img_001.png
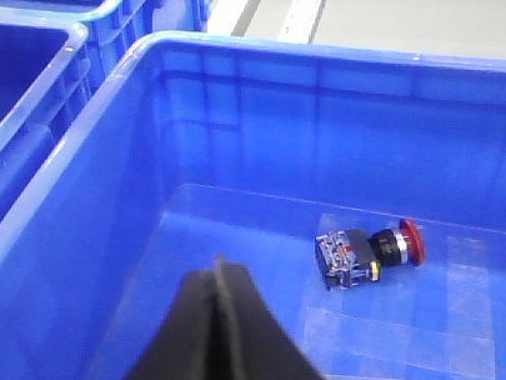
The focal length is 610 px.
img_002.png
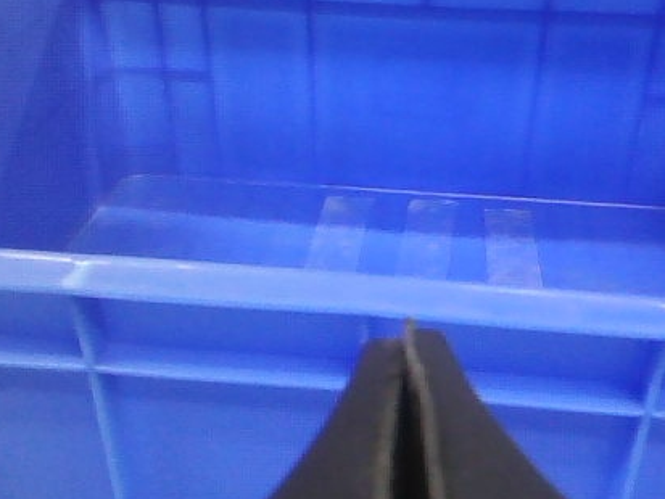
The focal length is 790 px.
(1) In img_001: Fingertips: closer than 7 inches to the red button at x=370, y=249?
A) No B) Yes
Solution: A) No
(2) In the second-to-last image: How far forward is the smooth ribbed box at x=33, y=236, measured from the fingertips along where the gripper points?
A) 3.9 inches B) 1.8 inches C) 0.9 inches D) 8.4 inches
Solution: D) 8.4 inches
